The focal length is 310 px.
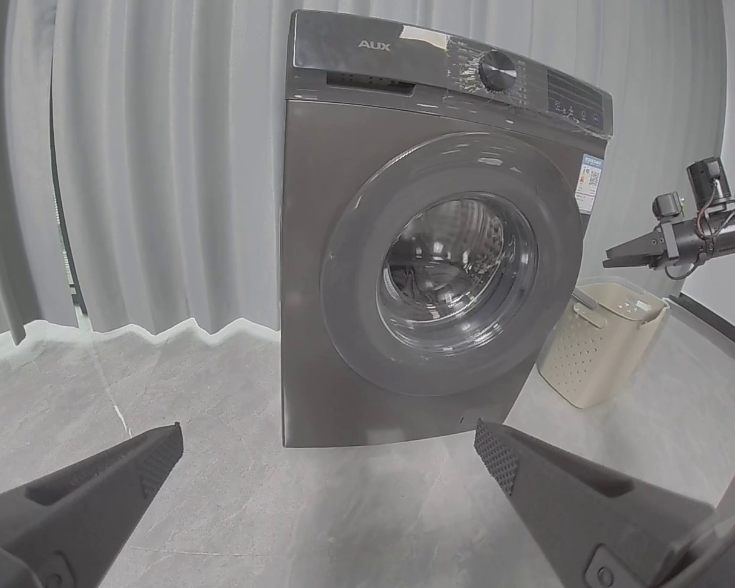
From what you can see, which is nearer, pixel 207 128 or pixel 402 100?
pixel 402 100

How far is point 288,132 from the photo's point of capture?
1.232 ft

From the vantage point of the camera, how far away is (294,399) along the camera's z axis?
0.607 metres

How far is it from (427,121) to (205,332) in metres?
1.002

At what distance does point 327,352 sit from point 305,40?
49.6 cm

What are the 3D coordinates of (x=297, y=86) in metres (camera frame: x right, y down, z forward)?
(-0.085, -0.269, 0.349)

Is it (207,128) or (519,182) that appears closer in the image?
(519,182)

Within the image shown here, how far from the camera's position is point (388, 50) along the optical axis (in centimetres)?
34.7

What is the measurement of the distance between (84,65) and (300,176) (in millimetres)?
849

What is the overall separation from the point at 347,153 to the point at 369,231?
0.118m

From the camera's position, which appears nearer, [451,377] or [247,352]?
[451,377]

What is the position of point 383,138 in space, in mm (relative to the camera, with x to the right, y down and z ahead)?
(27, -215, 409)

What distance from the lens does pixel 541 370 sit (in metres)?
1.060

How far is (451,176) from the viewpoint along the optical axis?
465mm

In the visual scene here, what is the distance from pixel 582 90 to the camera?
17.19 inches

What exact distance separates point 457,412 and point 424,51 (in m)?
0.741

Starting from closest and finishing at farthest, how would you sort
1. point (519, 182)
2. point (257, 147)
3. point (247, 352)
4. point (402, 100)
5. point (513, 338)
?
1. point (402, 100)
2. point (519, 182)
3. point (513, 338)
4. point (257, 147)
5. point (247, 352)

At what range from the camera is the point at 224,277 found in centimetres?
97.8

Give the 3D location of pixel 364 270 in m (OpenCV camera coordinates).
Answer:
(-0.004, -0.036, 0.484)

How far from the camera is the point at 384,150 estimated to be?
1.371 ft

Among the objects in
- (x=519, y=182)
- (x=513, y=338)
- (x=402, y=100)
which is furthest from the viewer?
(x=513, y=338)

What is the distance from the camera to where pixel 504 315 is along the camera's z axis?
633mm

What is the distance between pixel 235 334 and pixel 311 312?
67.6 cm
